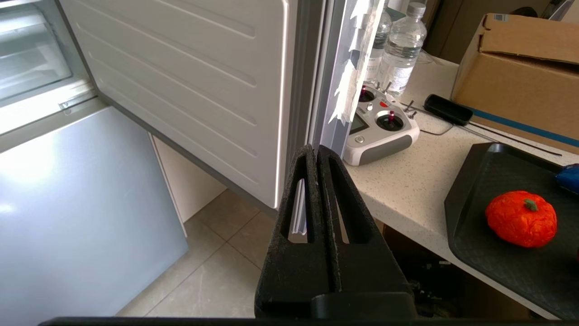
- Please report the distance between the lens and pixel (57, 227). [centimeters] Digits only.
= 70.6
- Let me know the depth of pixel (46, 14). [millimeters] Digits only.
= 560
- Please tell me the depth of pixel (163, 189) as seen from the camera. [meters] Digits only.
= 0.937
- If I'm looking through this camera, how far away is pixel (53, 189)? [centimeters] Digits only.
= 65.5
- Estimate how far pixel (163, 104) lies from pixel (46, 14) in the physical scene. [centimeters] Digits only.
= 35.2
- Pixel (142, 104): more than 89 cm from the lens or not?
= No
